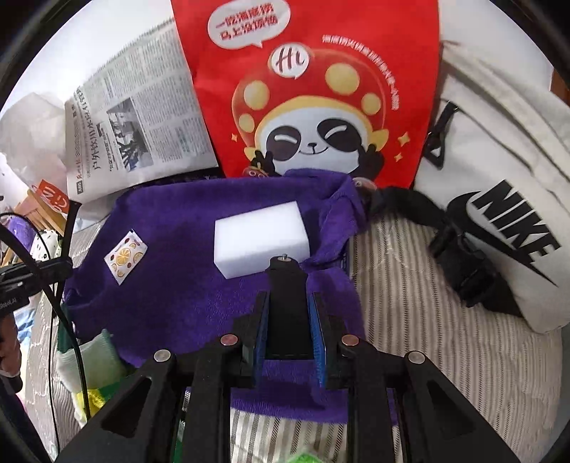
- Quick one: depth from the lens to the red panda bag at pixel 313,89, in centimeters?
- 15.4 centimeters.
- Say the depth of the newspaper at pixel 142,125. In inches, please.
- 7.8 inches.
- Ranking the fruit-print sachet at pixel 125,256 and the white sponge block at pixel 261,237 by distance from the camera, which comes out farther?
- The fruit-print sachet.
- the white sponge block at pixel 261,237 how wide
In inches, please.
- 2.1 inches.
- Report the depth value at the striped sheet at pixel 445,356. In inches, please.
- 5.1 inches.
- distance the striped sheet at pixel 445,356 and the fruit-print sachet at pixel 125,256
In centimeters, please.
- 36.7 centimeters.
